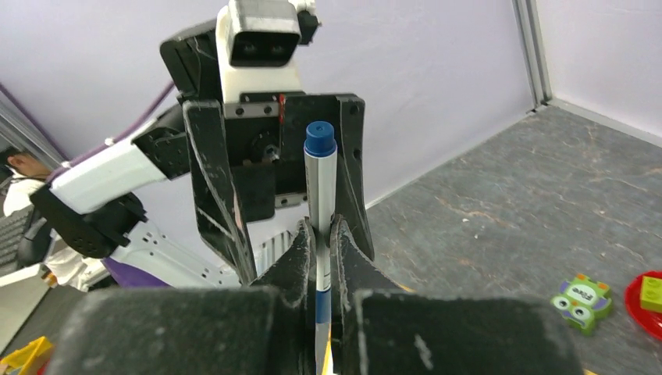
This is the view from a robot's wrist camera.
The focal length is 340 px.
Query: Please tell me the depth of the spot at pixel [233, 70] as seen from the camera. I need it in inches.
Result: 9.1in
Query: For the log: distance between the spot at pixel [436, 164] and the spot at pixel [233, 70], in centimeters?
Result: 73.3cm
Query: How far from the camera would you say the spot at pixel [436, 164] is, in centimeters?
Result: 87.8cm
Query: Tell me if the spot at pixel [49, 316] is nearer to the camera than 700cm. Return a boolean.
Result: true
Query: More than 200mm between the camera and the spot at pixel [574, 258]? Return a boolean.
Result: true
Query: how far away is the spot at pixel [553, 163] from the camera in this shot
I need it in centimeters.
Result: 63.1cm
